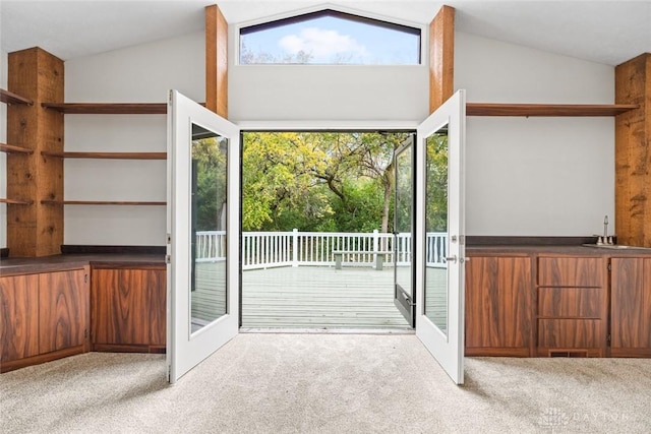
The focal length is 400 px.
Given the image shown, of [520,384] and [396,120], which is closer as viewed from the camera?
[520,384]

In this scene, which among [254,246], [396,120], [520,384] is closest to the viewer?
[520,384]

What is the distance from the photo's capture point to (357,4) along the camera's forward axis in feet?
12.7

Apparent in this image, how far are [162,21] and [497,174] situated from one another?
3.49 metres

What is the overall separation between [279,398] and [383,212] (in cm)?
884

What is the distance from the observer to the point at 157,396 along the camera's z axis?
2.56 metres

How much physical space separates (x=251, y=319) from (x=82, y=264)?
1823 millimetres

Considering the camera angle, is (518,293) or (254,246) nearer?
(518,293)

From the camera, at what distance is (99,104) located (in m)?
3.64

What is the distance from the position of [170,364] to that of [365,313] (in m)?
2.56

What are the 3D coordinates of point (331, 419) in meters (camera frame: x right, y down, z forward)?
(0.03, 1.17, 2.30)

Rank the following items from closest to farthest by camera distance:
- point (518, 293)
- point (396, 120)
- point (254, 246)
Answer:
point (518, 293)
point (396, 120)
point (254, 246)

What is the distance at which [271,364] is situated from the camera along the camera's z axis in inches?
124

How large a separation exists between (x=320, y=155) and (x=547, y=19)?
7396mm

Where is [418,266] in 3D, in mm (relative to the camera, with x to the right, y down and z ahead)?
(888, 476, 3807)

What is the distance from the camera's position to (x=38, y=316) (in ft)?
10.1

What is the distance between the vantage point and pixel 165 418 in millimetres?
2295

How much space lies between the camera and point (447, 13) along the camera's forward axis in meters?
3.57

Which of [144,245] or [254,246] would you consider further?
[254,246]

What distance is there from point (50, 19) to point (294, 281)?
4919 mm

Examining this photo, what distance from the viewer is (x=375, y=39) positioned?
13.2 ft

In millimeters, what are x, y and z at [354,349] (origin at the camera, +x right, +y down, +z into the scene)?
(255, 1163, 3508)

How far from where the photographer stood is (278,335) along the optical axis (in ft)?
12.7
